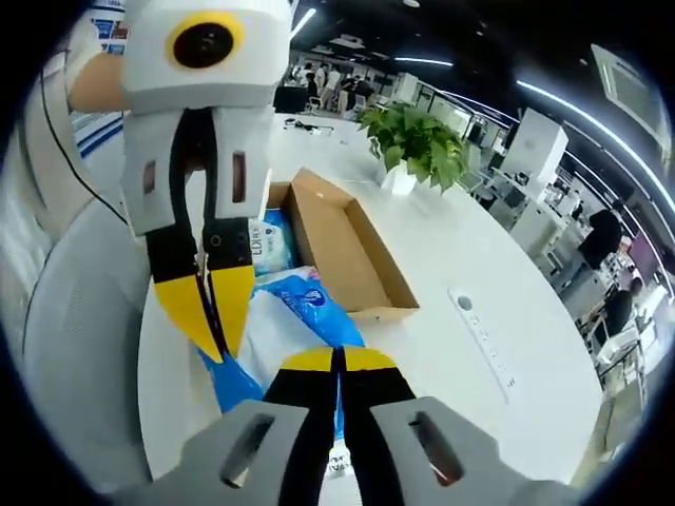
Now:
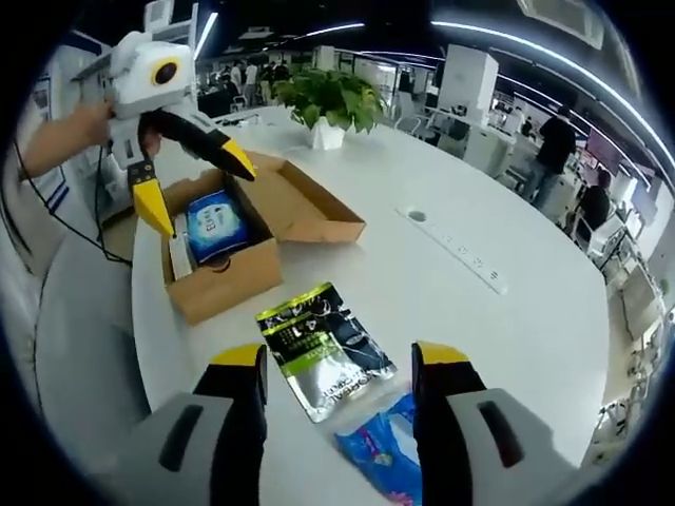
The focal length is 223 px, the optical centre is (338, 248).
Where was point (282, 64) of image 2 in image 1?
[364, 80]
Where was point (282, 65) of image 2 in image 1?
[364, 81]
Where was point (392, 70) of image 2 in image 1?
[467, 117]
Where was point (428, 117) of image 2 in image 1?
[490, 178]
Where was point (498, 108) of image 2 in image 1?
[556, 185]
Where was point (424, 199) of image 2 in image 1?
[475, 284]
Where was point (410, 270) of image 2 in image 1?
[442, 364]
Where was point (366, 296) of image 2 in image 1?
hidden
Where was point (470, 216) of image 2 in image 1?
[511, 313]
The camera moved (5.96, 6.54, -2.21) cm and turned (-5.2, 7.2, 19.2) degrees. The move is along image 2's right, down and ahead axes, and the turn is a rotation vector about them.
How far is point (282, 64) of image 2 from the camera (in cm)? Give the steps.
Match in image 1: (364, 80)
Lens distortion: too large to triangulate
Estimated depth ≈ 426.7 cm
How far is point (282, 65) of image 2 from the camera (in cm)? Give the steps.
Match in image 1: (364, 81)
Lens distortion: too large to triangulate
Estimated depth ≈ 424.8 cm
